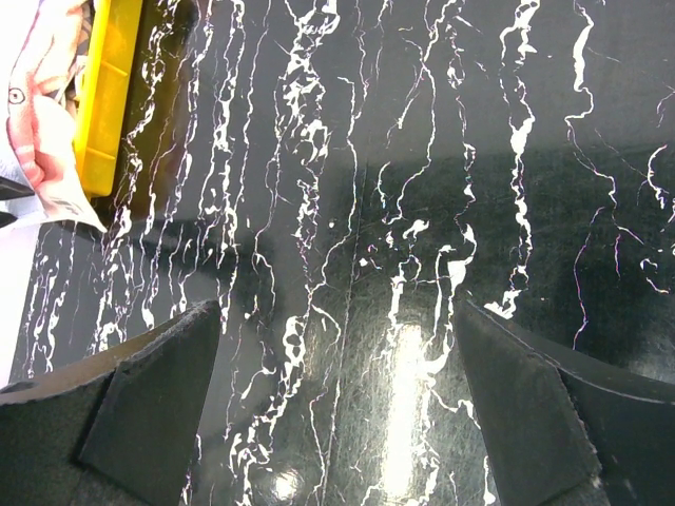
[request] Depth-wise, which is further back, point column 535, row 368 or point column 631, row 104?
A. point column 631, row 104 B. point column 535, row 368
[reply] A
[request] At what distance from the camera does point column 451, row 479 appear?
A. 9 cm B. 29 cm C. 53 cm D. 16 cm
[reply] B
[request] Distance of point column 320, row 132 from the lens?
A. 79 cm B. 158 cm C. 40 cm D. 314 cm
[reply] C
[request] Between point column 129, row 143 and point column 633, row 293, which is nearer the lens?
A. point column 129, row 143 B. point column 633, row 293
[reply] B
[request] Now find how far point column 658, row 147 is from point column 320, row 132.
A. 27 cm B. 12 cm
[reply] A
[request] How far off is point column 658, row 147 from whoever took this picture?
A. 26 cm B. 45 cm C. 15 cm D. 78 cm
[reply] A
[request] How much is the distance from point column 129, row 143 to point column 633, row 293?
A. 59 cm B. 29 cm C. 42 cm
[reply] A
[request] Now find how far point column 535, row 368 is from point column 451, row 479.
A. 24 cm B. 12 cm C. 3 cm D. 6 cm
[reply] A
